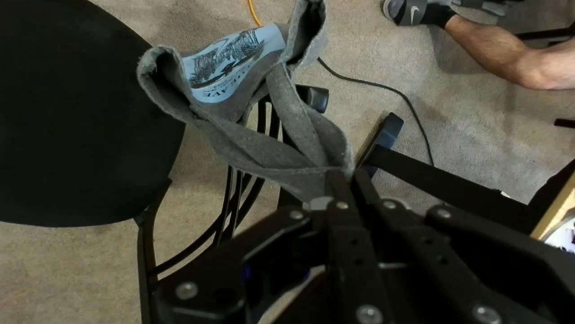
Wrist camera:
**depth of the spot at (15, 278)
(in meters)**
1.134 m

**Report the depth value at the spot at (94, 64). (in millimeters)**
615 mm

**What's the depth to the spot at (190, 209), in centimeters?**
124.7 cm

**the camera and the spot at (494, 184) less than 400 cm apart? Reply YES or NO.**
YES

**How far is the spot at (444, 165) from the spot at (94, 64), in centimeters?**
143.1 cm

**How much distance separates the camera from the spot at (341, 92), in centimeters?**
129.1 cm

